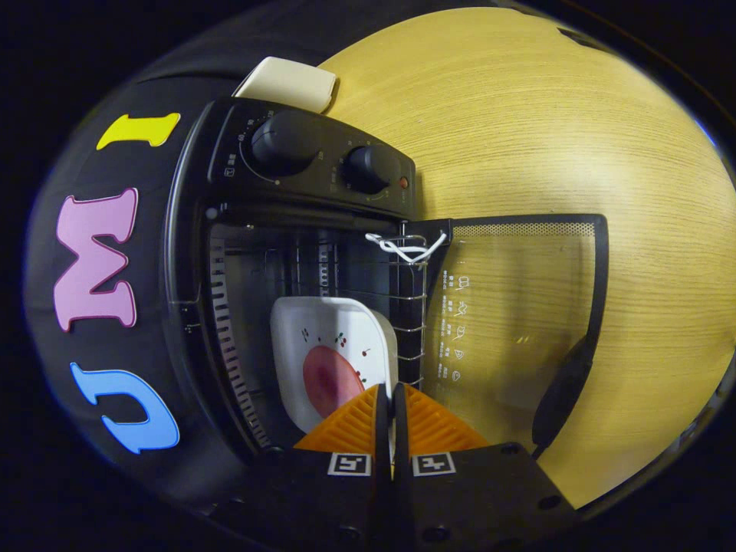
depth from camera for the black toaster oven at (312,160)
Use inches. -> 4.3
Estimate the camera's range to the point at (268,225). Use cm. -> 11.2
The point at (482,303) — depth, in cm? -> 18.6
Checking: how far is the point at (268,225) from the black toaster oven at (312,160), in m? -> 0.042
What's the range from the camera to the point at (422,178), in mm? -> 216
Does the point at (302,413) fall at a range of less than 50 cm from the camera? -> Yes
